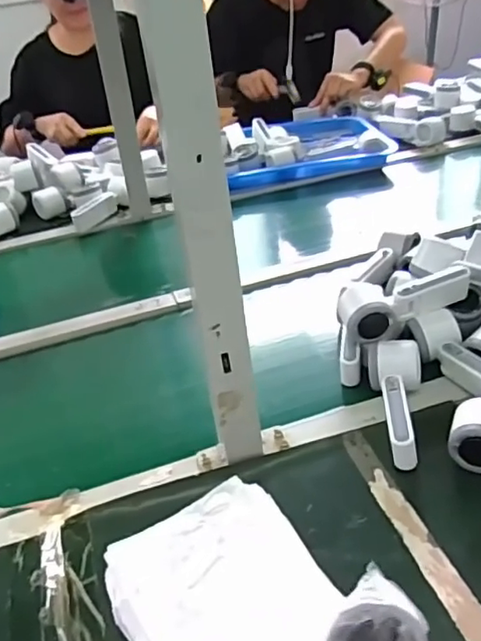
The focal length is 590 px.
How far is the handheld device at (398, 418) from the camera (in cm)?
64.6
